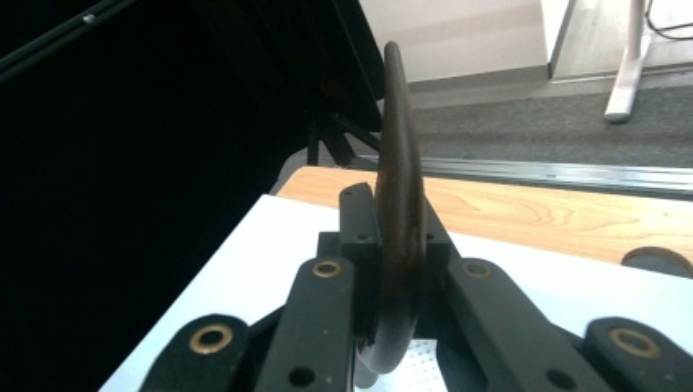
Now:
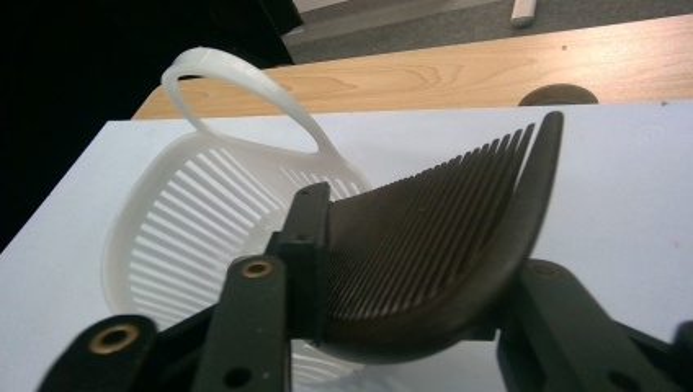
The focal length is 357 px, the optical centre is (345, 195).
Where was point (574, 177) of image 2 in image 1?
[673, 338]
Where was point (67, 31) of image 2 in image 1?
[213, 97]
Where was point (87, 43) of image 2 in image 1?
[225, 106]
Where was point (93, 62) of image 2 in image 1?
[226, 121]
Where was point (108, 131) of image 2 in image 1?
[263, 204]
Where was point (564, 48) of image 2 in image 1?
[666, 215]
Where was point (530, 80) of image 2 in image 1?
[634, 238]
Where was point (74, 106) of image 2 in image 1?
[206, 156]
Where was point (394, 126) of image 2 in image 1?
[517, 259]
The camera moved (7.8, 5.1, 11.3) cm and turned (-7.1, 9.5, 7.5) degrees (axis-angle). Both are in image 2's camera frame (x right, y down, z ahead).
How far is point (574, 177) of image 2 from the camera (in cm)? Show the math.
In image 1: (673, 338)
Lens distortion: small
With the camera's turn undone = (673, 338) rotated by (7.1, -9.5, -7.5) degrees = (580, 242)
Shift in y = 242 - 177 = 65 px
Pixels from centre = 242 - 195 = 47 px
Depth = (focal length * move down - pixels from centre * move ahead) / shift = (357 * 5.1 - 47 * 11.3) / 65 = (1820.7 - 531.1) / 65 = 1289.6 / 65 = 19.8 cm
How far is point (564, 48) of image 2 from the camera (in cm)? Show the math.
In image 1: (666, 215)
Lens distortion: small
With the camera's turn undone = (666, 215) rotated by (7.1, -9.5, -7.5) degrees = (571, 137)
Shift in y = 137 - 48 = 89 px
Pixels from centre = 137 - 195 = -58 px
Depth = (focal length * move down - pixels from centre * move ahead) / shift = (357 * 5.1 - (-58) * 11.3) / 89 = (1820.7 - (-655.4)) / 89 = 2476.1 / 89 = 27.8 cm
